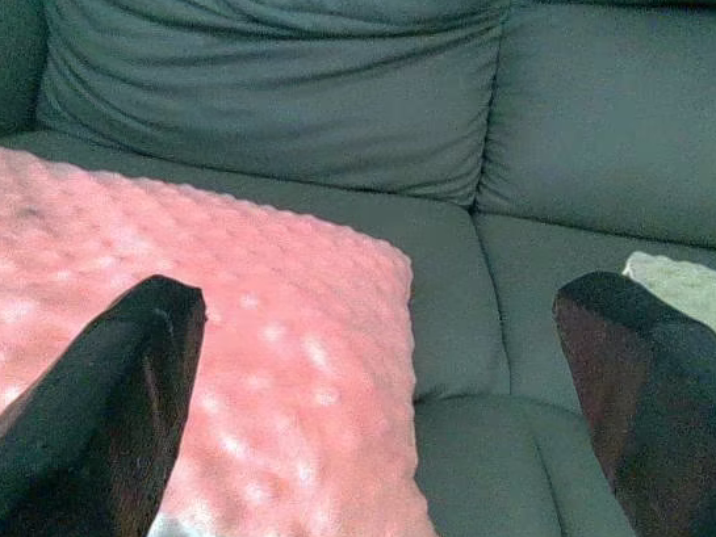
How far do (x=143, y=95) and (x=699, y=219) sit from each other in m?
0.566

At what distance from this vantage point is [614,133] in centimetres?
52.0

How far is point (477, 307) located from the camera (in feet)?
1.321

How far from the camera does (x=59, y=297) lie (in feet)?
0.703

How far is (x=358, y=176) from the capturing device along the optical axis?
1.777 ft

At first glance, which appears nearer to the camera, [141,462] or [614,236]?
[141,462]

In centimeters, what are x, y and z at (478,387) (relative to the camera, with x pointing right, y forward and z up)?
(7.8, 34.5, -7.8)

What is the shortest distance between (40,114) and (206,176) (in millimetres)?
213

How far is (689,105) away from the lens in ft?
1.671

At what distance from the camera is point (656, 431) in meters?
0.072

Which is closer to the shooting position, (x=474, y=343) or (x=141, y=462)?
(x=141, y=462)

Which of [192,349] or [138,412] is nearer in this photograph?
[138,412]

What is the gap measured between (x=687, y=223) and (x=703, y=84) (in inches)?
5.28

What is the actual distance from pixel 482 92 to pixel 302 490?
1.562ft

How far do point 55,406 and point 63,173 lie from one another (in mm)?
290

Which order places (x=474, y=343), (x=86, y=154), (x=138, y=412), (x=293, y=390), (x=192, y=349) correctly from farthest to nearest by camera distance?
(x=86, y=154)
(x=474, y=343)
(x=293, y=390)
(x=192, y=349)
(x=138, y=412)

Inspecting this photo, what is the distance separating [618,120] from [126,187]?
1.500ft

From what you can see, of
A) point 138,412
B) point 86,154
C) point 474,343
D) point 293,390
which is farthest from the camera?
point 86,154

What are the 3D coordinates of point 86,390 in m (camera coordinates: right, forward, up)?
(-0.032, 0.061, -0.015)

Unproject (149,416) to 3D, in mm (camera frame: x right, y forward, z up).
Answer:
(-29, 72, -21)

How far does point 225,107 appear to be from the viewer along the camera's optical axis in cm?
51.3

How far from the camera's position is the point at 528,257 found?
1.569 ft

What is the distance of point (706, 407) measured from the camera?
2.46 inches
